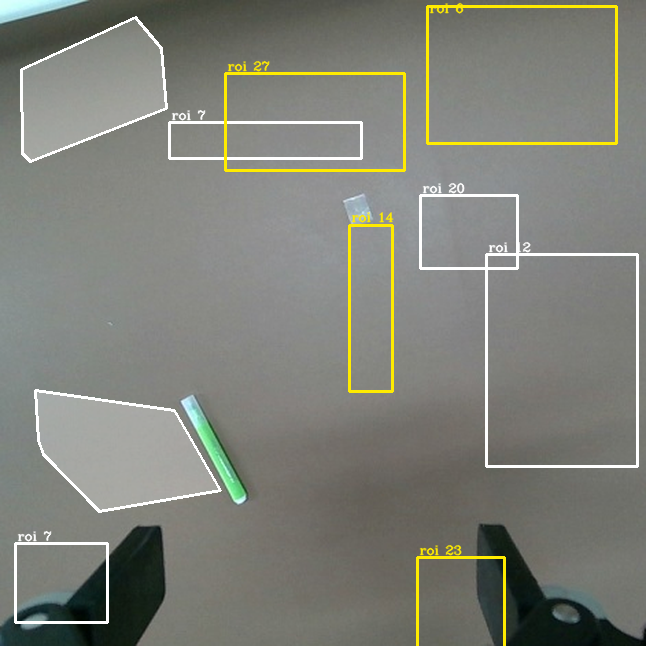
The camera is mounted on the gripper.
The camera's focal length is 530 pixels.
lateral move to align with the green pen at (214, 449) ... Left: 5.7 inches.
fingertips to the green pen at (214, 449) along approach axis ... 16.2 inches.
